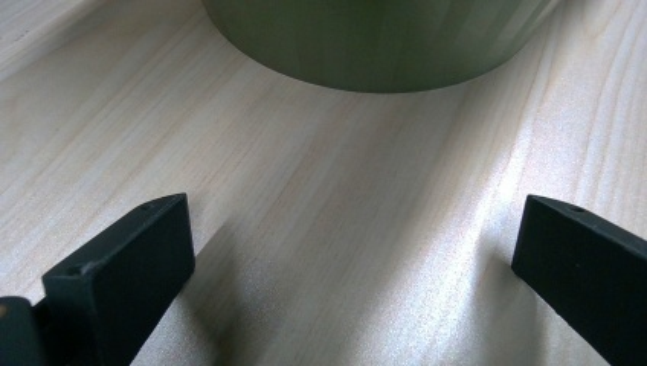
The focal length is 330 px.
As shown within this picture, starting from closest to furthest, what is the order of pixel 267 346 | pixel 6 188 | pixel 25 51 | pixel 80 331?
pixel 80 331
pixel 267 346
pixel 6 188
pixel 25 51

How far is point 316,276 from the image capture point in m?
0.097

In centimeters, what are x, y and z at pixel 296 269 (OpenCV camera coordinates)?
(-0.8, 2.5, 9.8)

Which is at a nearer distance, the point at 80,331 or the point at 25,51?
the point at 80,331

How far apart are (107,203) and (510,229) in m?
0.130

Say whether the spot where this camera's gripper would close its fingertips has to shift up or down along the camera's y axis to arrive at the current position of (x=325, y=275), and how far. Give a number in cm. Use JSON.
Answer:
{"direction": "down", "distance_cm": 2.0}

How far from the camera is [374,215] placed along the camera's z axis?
106 mm

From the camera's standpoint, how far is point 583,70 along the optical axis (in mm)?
134

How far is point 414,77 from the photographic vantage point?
120 millimetres

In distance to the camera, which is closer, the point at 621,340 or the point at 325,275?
the point at 621,340

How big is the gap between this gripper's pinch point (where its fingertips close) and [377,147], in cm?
2.3

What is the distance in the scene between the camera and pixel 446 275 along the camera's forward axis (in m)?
0.098

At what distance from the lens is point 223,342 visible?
8.9 centimetres

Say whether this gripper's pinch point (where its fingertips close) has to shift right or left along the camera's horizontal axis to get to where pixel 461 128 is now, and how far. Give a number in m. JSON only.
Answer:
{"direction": "right", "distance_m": 0.041}

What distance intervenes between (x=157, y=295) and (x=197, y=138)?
2.53 inches

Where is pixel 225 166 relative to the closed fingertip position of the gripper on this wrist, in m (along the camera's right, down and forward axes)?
(-0.043, -0.013, 0.000)

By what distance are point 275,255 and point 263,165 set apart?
32mm

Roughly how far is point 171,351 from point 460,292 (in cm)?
8.2

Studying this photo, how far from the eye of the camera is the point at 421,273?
0.321ft

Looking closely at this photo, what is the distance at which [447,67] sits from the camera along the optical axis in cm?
11.9

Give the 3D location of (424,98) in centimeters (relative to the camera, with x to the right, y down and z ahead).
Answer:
(3.9, -3.3, 12.8)

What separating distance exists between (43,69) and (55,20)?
0.098 feet

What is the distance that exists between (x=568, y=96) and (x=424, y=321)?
10.5 centimetres

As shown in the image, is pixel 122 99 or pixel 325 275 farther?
pixel 122 99

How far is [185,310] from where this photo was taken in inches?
3.65

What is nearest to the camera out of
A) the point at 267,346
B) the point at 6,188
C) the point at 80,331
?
the point at 80,331

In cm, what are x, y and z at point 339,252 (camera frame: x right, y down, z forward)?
(0.5, 2.1, 10.1)
